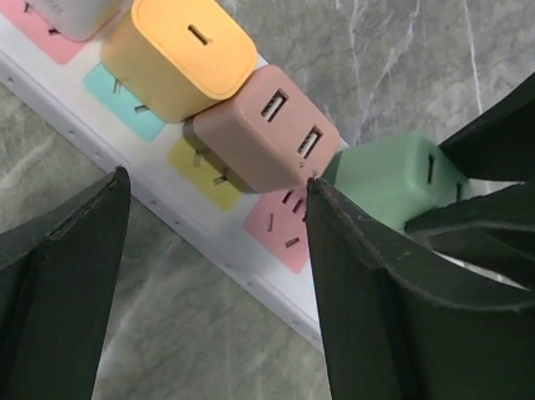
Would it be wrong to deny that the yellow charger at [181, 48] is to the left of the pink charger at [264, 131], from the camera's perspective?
yes
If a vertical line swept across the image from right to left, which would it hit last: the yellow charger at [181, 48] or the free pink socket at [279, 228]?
the yellow charger
